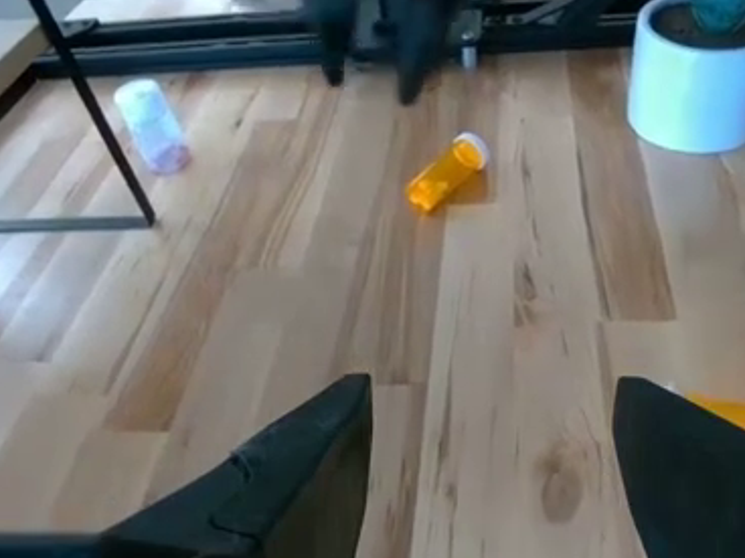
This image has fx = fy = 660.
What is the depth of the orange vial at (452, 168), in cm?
46.8
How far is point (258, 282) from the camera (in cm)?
41.4
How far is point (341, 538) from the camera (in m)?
0.083
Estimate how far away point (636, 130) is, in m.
0.480
